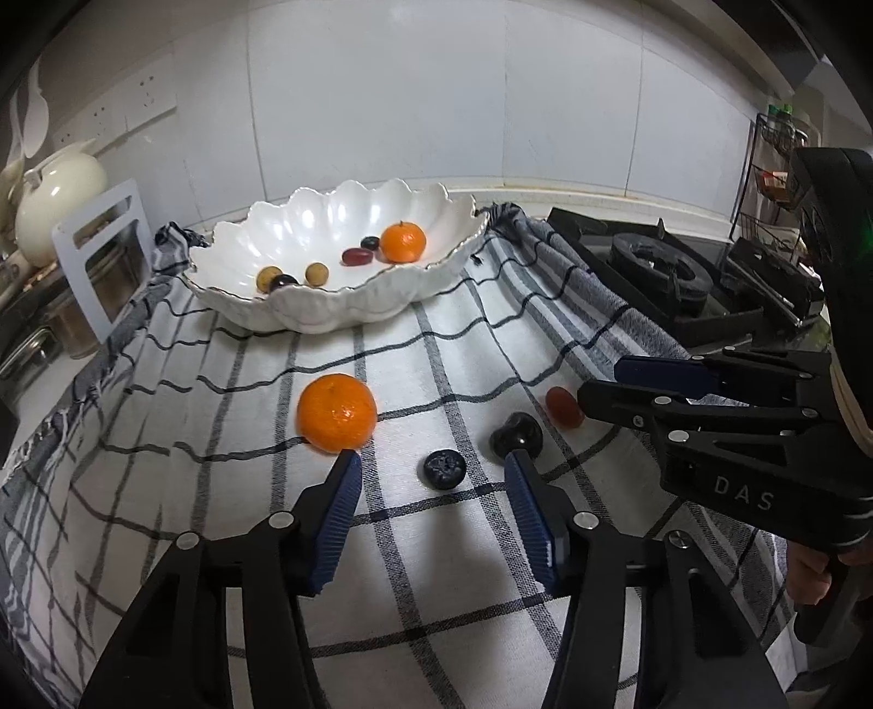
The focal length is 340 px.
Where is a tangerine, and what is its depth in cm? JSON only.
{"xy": [337, 412], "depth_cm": 16.5}
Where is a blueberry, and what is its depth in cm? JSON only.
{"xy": [444, 467], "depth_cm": 16.4}
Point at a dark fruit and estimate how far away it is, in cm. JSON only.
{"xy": [516, 432], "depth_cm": 16.7}
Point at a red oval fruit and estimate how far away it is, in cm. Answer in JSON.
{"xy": [564, 407], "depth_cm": 19.1}
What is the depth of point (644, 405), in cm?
11.5
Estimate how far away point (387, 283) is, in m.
0.196
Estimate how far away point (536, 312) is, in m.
0.253
